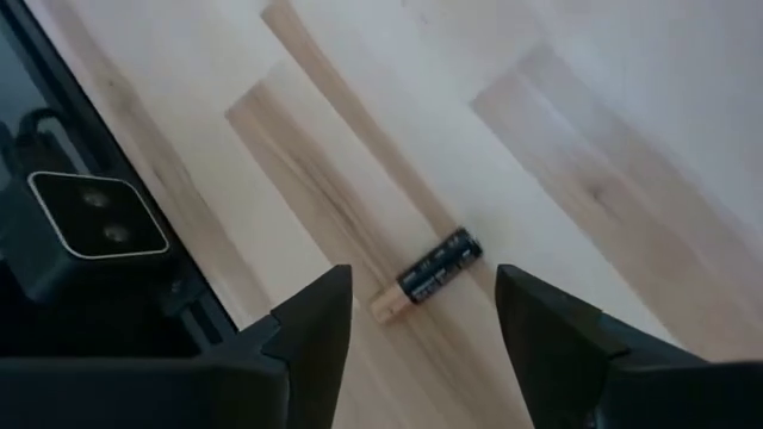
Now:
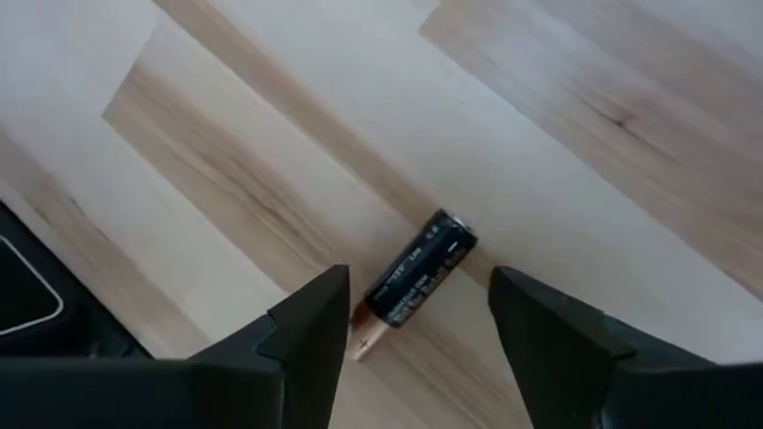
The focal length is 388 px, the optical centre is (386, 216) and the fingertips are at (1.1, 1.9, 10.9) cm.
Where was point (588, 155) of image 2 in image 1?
[571, 211]
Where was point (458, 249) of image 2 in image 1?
[469, 256]
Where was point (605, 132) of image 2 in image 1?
[583, 197]
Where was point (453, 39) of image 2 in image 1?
[491, 115]
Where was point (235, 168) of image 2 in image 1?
[317, 172]
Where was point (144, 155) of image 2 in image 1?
[250, 150]
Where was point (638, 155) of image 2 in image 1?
[602, 216]
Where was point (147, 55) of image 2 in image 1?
[268, 79]
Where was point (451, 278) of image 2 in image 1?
[460, 276]
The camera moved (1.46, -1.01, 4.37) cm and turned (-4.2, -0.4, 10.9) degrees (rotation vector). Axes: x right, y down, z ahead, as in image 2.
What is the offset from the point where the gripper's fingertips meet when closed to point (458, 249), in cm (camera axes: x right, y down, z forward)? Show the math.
Same point in image 1: (469, 256)
Lens distortion: small
Corrected for the turn = (469, 256) rotated by (4.2, 0.4, -10.9) degrees = (475, 211)
Disparity in y = 211 - 249 = -38 px
Pixels from centre = 211 - 216 = -5 px
Depth = (focal length × move down - pixels from centre × move ahead) / disparity = (388 × (-1.01) - (-5) × 4.37) / (-38) = (-391.88 - (-21.85)) / (-38) = -370.03 / (-38) = 9.7 cm
Right of the camera = (x - centre x) × depth / focal length = (458 - 386) × 9.7 / 388 = 1.8 cm
Down from the camera = (y - centre y) × depth / focal length = (249 - 216) × 9.7 / 388 = 0.8 cm
Offset = (right, down, depth) - fingertips = (1.8, 0.8, 9.7) - (1.1, 1.9, 10.9) = (0.7, -1.1, -1.2) cm
Is that point where the fingertips would close? maybe
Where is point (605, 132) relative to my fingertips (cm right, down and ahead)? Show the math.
Same point in image 1: (583, 197)
Lens distortion: small
Corrected for the turn = (583, 197) rotated by (4.2, 0.4, -10.9) degrees = (578, 131)
Disparity in x = 578 - 605 = -27 px
Pixels from centre = 578 - 386 = 192 px
Depth = (focal length × move right - pixels from centre × move ahead) / disparity = (388 × 1.46 - 192 × 4.37) / (-27) = (566.48 - 839.04) / (-27) = -272.56 / (-27) = 10.1 cm
Right of the camera = (x - centre x) × depth / focal length = (605 - 386) × 10.1 / 388 = 5.7 cm
Down from the camera = (y - centre y) × depth / focal length = (132 - 216) × 10.1 / 388 = -2.2 cm
Offset = (right, down, depth) - fingertips = (5.7, -2.2, 10.1) - (1.1, 1.9, 10.9) = (4.6, -4.1, -0.8) cm
Is that point where the fingertips would close? no
